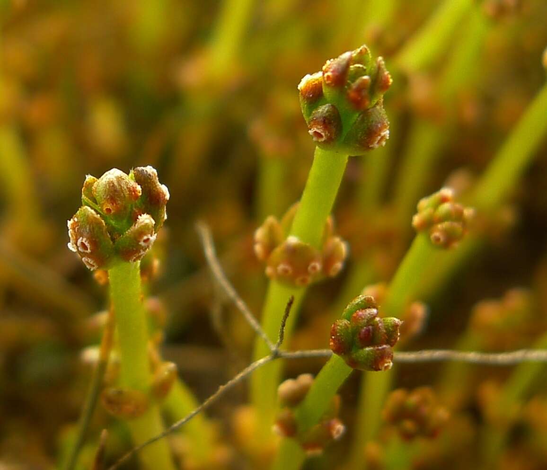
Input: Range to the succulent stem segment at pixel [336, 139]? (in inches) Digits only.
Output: 1.9
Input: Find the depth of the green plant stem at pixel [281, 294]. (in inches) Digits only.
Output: 2.3
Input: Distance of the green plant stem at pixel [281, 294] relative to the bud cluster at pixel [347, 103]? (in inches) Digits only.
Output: 0.5
